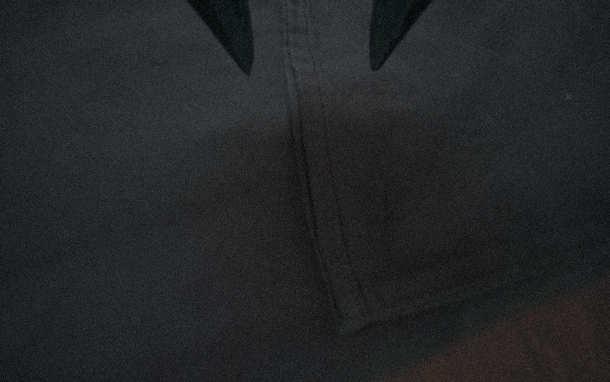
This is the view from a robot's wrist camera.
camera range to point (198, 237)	4.6 in.
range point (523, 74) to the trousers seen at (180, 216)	8.4 in.
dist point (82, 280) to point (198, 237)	2.3 in.
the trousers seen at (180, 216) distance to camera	4.6 in.
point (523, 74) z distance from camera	5.0 in.
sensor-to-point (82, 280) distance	4.3 in.
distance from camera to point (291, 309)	4.4 in.
